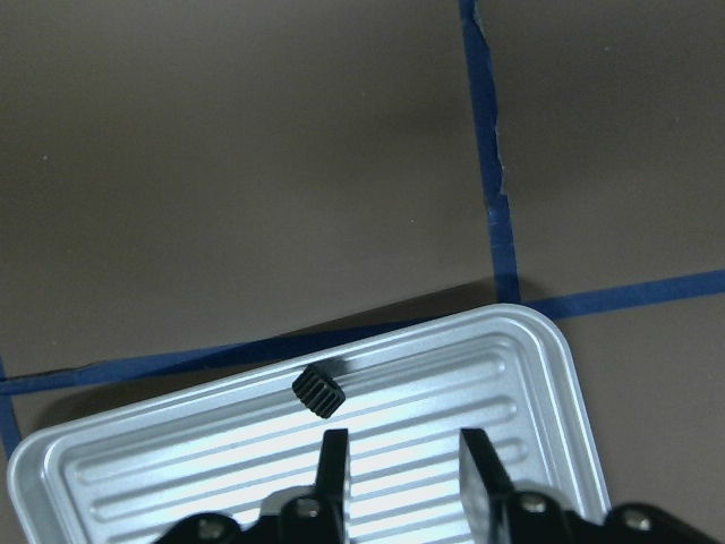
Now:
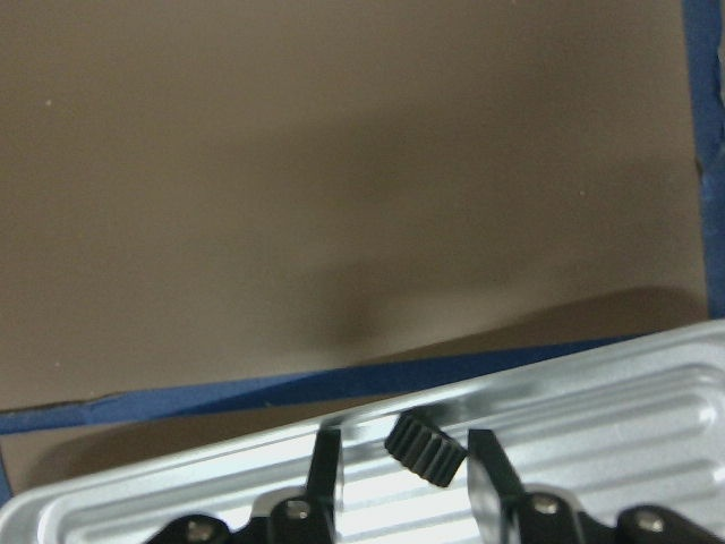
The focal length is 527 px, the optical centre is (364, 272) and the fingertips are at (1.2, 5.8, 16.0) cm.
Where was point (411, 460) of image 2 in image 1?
[307, 400]
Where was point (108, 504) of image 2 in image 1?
[95, 442]
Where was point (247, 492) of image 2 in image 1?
[196, 428]
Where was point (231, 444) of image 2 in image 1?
[185, 393]
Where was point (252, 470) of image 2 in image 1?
[199, 413]
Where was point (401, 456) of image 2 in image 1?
[302, 397]
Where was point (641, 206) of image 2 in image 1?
[451, 228]
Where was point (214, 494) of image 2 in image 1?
[172, 432]
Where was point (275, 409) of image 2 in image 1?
[212, 370]
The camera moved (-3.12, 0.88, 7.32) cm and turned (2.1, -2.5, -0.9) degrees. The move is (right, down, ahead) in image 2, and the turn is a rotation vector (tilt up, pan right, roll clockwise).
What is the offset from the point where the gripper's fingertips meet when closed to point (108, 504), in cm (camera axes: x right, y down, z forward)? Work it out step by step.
Match in image 1: (95, 442)
Lens distortion: small
With the camera's turn undone = (95, 442) rotated by (-2.1, 2.5, 0.9) degrees = (118, 456)
Disparity in y = 456 − 504 = -48 px
Pixels from centre = 456 − 272 = 184 px
Depth = (focal length × move down − pixels from centre × move ahead) ÷ disparity = (527 × 0.88 − 184 × 7.32) ÷ (-48) = (463.76 − 1346.88) ÷ (-48) = -883.12 ÷ (-48) = 18.4 cm
Right of the camera = (x − centre x) × depth ÷ focal length = (108 − 364) × 18.4 ÷ 527 = -8.9 cm
Down from the camera = (y − centre y) × depth ÷ focal length = (504 − 272) × 18.4 ÷ 527 = 8.1 cm
From the fingertips = (right, down, depth) − fingertips = (-8.9, 8.1, 18.4) − (1.2, 5.8, 16.0) = (-10.1, 2.3, 2.4) cm
Between the fingers? no
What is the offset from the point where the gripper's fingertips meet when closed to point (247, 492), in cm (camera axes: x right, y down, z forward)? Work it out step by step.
Match in image 1: (196, 428)
Lens distortion: small
With the camera's turn undone = (196, 428) rotated by (-2.1, 2.5, 0.9) degrees = (217, 445)
Disparity in y = 445 − 492 = -47 px
Pixels from centre = 445 − 272 = 173 px
Depth = (focal length × move down − pixels from centre × move ahead) ÷ disparity = (527 × 0.88 − 173 × 7.32) ÷ (-47) = (463.76 − 1266.36) ÷ (-47) = -802.6 ÷ (-47) = 17.1 cm
Right of the camera = (x − centre x) × depth ÷ focal length = (247 − 364) × 17.1 ÷ 527 = -3.8 cm
Down from the camera = (y − centre y) × depth ÷ focal length = (492 − 272) × 17.1 ÷ 527 = 7.1 cm
From the fingertips = (right, down, depth) − fingertips = (-3.8, 7.1, 17.1) − (1.2, 5.8, 16.0) = (-5.0, 1.3, 1.1) cm
Between the fingers? no
